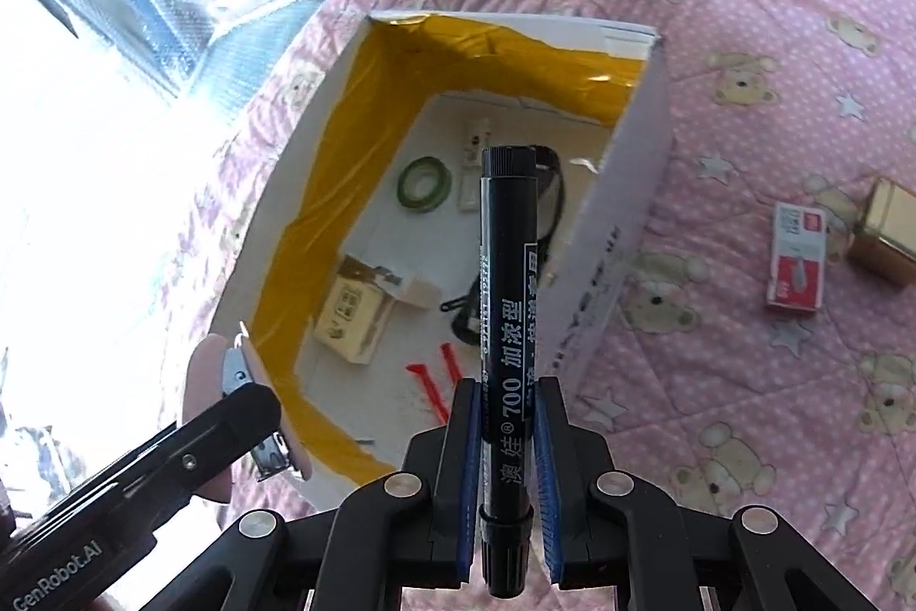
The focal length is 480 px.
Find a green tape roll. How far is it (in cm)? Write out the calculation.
Location: (423, 184)
Endpoints: (402, 206), (443, 164)
Size in pixels = √((443 − 402)² + (206 − 164)²) = 59 px
Physical size ≈ 4.9 cm
Depth = focal length × physical size ÷ size in pixels = 480 × 4.9 ÷ 59 = 39.9 cm
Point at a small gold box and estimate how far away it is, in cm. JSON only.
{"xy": [897, 226], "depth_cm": 21.0}
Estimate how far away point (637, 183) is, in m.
0.263
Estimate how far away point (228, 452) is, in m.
0.123
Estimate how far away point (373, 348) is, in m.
0.365
